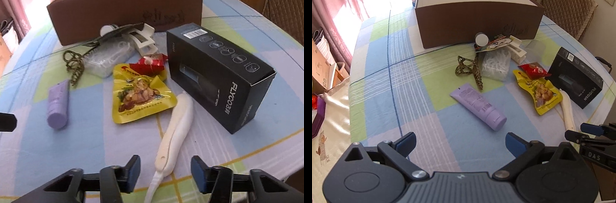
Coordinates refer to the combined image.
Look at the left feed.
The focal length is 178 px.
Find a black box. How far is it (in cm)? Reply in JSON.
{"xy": [220, 76], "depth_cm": 16.5}
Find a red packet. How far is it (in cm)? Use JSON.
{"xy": [150, 62], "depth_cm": 24.2}
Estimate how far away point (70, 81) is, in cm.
28.4
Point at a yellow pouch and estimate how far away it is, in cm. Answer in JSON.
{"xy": [139, 95], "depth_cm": 22.0}
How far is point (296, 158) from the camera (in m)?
0.174
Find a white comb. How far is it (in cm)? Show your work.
Pixel: (176, 129)
Opposite edges: (158, 147), (178, 154)
Size in the image = sqrt((178 - 158)^2 + (154 - 147)^2) = 21 px
Real size: about 2.1 cm
Depth = focal length * real size / size in the image = 178 * 2.1 / 21 = 17.8 cm
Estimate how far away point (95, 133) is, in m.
0.210
